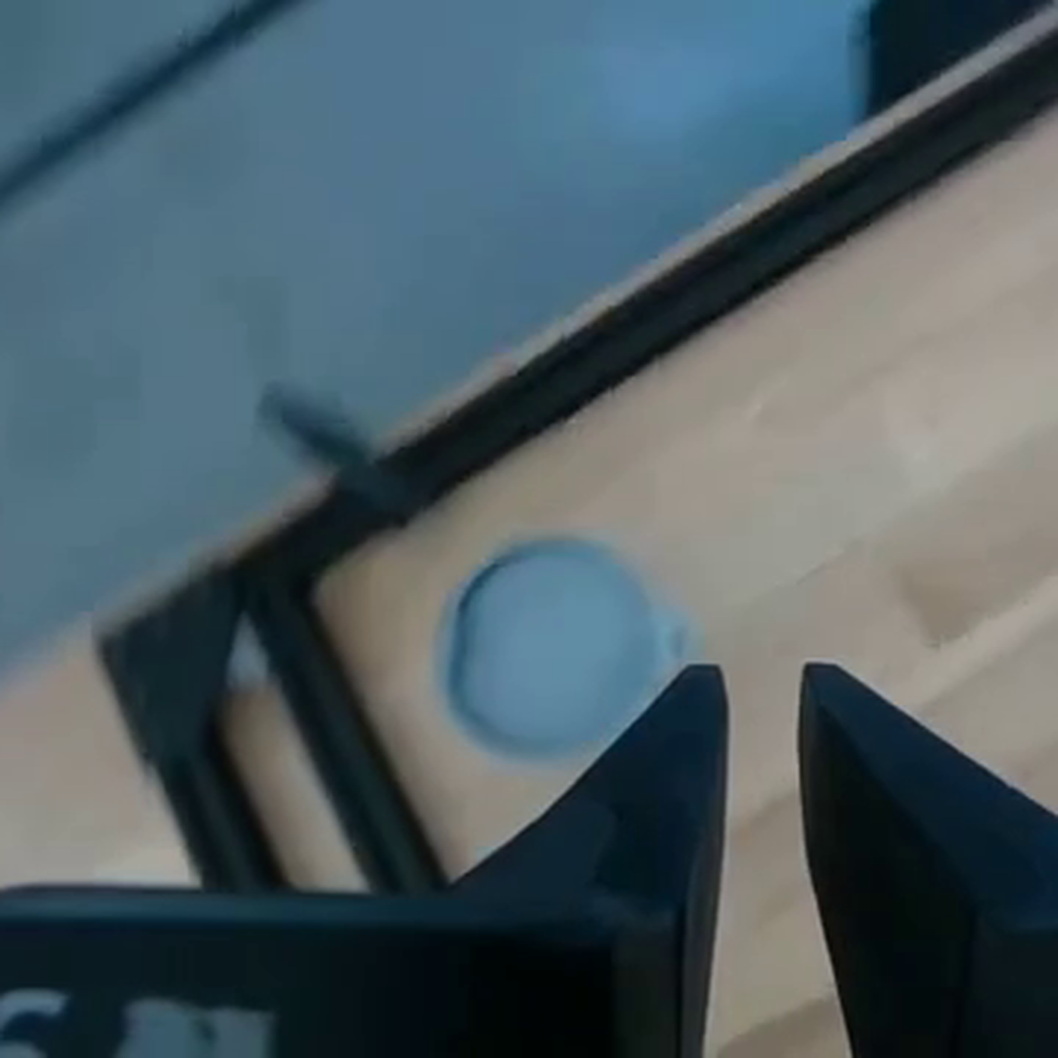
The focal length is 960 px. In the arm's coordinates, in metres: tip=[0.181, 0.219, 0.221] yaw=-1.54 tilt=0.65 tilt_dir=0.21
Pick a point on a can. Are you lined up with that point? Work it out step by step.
Can: at (545, 645)
Where the gripper would land if lowered straight down: (789, 782)
Offset right in the image ≈ -0.063 m
Offset up in the image ≈ 0.034 m
Image right, in the arm's axes = (cos(yaw), sin(yaw)) = (cos(-1.54), sin(-1.54)) = (0.031, -1.000)
Image up, in the arm's axes = (-sin(yaw), cos(yaw)) = (1.000, 0.031)
Move = offset right * image right + offset up * image up = -0.063 * (0.031, -1.000) + 0.034 * (1.000, 0.031) = (0.032, 0.064) m
Target = tip + move = (0.181, 0.219) + (0.032, 0.064) = (0.213, 0.283) m
Length of the move = sqrt(0.032^2 + 0.064^2) = 0.072 m
Lined up (within 0.02 m)? 0.072 >= 0.02, so no
